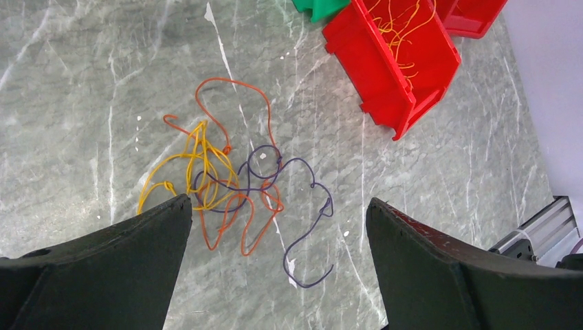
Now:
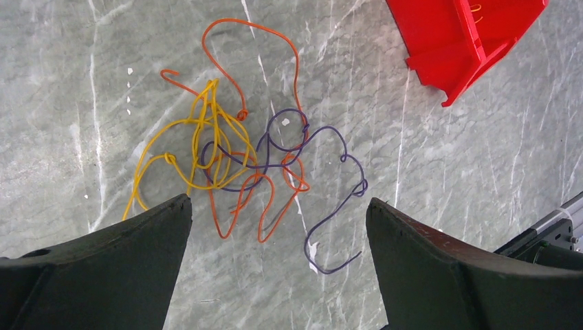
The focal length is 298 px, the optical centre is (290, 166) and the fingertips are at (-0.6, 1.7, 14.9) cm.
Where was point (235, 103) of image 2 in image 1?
[221, 141]
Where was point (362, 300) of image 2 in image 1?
[340, 315]
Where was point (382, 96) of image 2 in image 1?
[343, 134]
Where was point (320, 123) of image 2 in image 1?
[292, 156]
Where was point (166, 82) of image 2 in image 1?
[167, 125]
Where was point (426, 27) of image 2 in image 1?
[371, 79]
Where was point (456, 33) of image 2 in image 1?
[392, 83]
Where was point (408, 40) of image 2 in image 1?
[359, 90]
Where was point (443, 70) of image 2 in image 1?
[388, 111]
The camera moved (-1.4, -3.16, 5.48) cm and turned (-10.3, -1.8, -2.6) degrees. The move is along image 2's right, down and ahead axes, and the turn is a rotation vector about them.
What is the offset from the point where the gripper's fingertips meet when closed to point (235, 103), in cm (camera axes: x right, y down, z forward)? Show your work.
Same point in image 1: (221, 141)
Lens distortion: small
Without the rotation = (221, 141) rotated by (10.3, 1.8, 2.6) degrees = (231, 83)
Disparity in y = 83 − 103 = -20 px
Pixels from centre = 83 − 166 = -83 px
Depth = (focal length × move down − pixels from centre × move ahead) / disparity = (298 × (-3.16) − (-83) × 5.48) / (-20) = (-941.68 − (-454.84)) / (-20) = -486.84 / (-20) = 24.3 cm
Right of the camera = (x − centre x) × depth / focal length = (235 − 290) × 24.3 / 298 = -4.5 cm
Down from the camera = (y − centre y) × depth / focal length = (103 − 166) × 24.3 / 298 = -5.1 cm
From the fingertips = (right, down, depth) − fingertips = (-4.5, -5.1, 24.3) − (-0.6, 1.7, 14.9) = (-3.9, -6.8, 9.4) cm
Between the fingers? no
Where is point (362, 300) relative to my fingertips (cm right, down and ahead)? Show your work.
Same point in image 1: (340, 315)
Lens distortion: small
Without the rotation = (340, 315) rotated by (10.3, 1.8, 2.6) degrees = (341, 256)
Disparity in y = 256 − 300 = -44 px
Pixels from centre = 256 − 166 = 90 px
Depth = (focal length × move down − pixels from centre × move ahead) / disparity = (298 × (-3.16) − 90 × 5.48) / (-44) = (-941.68 − 493.2) / (-44) = -1434.88 / (-44) = 32.6 cm
Right of the camera = (x − centre x) × depth / focal length = (362 − 290) × 32.6 / 298 = 7.9 cm
Down from the camera = (y − centre y) × depth / focal length = (300 − 166) × 32.6 / 298 = 14.7 cm
From the fingertips = (right, down, depth) − fingertips = (7.9, 14.7, 32.6) − (-0.6, 1.7, 14.9) = (8.5, 13.0, 17.7) cm
Between the fingers? no
